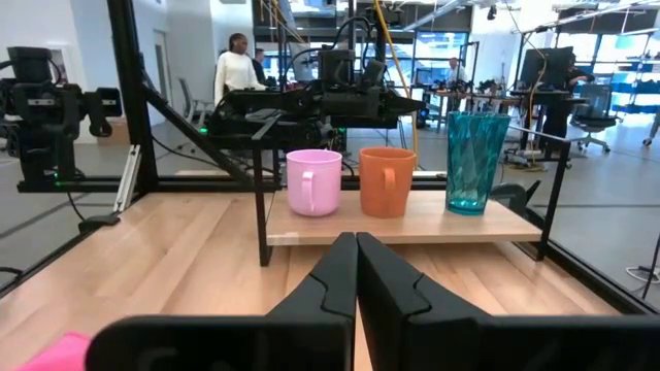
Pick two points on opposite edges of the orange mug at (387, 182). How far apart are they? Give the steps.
Actual size ≈ 7.7 cm
Edges: (360, 182), (410, 182)
Size in pixels = 410 − 360 = 50 px
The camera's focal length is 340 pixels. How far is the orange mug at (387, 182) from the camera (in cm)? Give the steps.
Distance from the camera = focal length × actual size / size in pixels = 340 × 7.7 / 50 = 52.4 cm
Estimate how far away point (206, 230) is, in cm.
57.7
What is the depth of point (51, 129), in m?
0.68
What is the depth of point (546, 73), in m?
4.33
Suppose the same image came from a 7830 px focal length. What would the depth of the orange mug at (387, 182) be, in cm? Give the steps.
Distance from the camera = focal length × actual size / size in pixels = 7830 × 7.7 / 50 = 1205.8 cm
